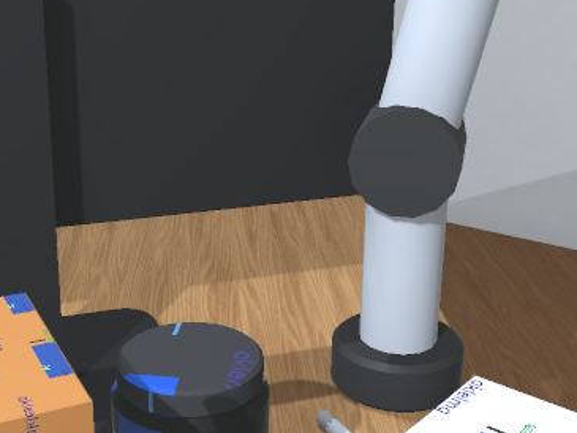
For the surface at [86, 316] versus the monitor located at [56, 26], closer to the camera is the monitor located at [56, 26].
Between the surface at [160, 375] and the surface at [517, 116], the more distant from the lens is the surface at [517, 116].
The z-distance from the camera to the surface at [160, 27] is fifty-nine centimetres.
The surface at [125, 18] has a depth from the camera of fifty-eight centimetres.
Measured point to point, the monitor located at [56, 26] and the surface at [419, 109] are twenty-three centimetres apart.
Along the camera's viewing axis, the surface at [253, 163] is sixty-five centimetres out.
